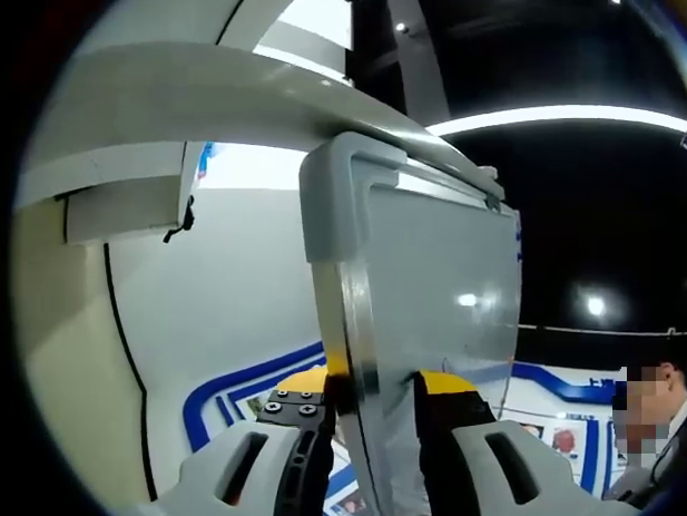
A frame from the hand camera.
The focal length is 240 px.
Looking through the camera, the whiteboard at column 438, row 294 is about 5.4 inches away.
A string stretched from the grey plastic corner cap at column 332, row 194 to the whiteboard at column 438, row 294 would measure 3.7 inches.
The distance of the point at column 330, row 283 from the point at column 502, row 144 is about 84.8 inches.
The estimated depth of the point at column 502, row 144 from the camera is 58.1 inches.
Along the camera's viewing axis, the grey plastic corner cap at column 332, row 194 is 3.3 inches out.
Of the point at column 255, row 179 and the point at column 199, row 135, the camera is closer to the point at column 199, row 135.
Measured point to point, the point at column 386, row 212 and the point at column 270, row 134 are 2.4 inches apart.
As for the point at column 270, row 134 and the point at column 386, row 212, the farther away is the point at column 386, row 212.
